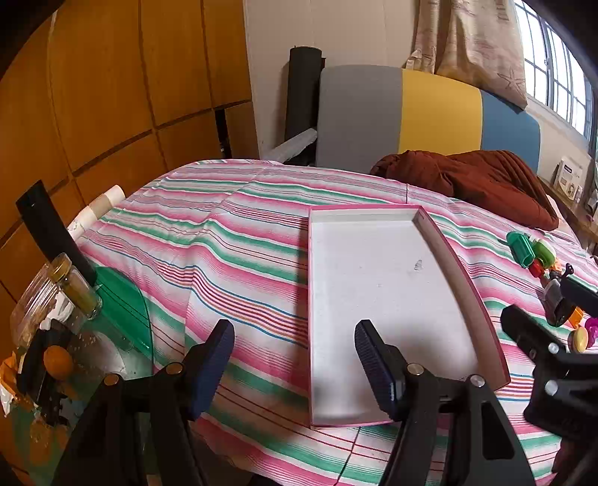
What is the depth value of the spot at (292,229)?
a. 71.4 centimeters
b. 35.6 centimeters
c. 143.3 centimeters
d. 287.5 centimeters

b

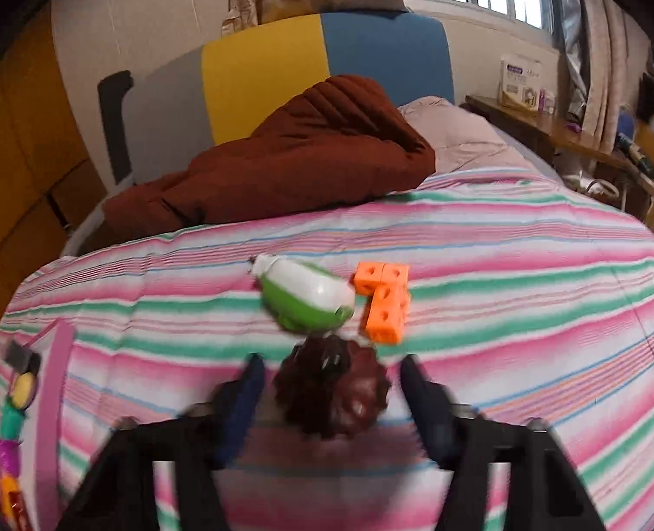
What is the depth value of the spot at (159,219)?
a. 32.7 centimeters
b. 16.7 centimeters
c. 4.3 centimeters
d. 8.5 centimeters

a

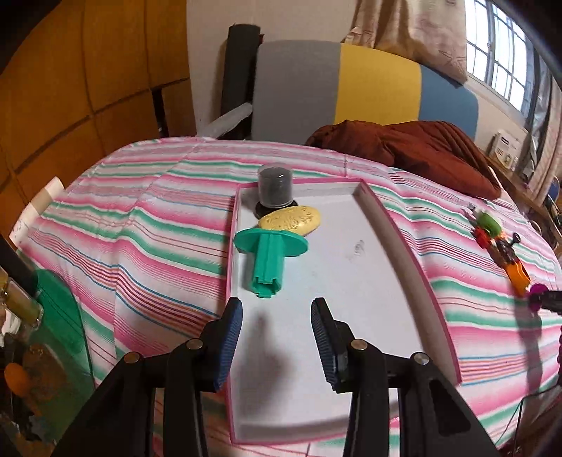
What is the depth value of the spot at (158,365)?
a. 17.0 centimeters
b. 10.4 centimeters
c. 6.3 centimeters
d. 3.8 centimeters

c

